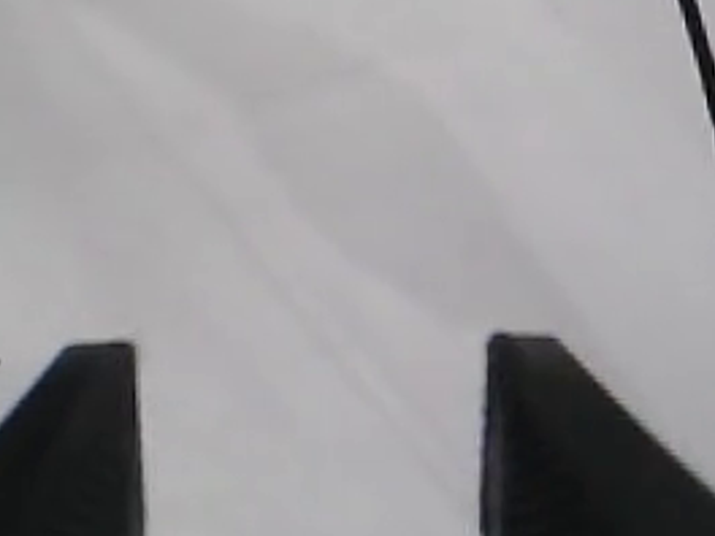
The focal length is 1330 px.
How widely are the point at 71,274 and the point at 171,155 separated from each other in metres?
0.082

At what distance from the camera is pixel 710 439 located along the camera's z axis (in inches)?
23.99

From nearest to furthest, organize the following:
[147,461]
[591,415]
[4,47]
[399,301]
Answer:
[591,415] → [147,461] → [4,47] → [399,301]

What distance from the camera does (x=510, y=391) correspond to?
10.7 cm

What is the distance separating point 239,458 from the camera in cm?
43.7

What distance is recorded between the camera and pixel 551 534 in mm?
99

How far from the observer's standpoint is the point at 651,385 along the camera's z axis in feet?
1.992

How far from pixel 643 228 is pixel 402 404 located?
0.797 feet

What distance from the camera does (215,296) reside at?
473mm

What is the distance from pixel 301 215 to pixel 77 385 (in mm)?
426

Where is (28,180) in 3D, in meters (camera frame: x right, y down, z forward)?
(-0.112, -0.029, 0.451)

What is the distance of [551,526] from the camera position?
98 mm

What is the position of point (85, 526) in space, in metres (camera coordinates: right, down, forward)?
(-0.019, 0.018, 0.097)

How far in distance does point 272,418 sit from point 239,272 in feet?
0.195

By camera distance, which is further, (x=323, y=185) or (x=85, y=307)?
(x=323, y=185)

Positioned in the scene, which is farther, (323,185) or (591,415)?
(323,185)

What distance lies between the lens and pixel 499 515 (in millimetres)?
115

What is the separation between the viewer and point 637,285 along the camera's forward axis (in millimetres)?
653

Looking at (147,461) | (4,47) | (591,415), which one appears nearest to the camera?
(591,415)

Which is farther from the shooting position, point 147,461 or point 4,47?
point 4,47

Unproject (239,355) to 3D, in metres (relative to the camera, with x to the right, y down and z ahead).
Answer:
(-0.040, 0.030, 0.464)

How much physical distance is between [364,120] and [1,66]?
18.0cm

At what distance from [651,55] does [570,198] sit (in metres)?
0.166
